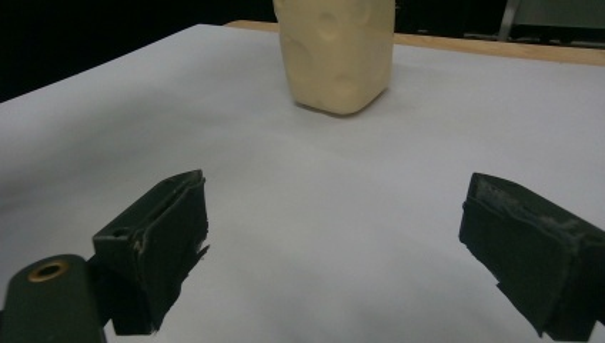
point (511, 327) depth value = 13.8 cm.
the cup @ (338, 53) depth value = 24.0 cm.
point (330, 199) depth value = 21.2 cm.
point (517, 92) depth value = 27.8 cm.
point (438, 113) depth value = 27.1 cm.
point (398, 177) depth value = 21.8 cm.
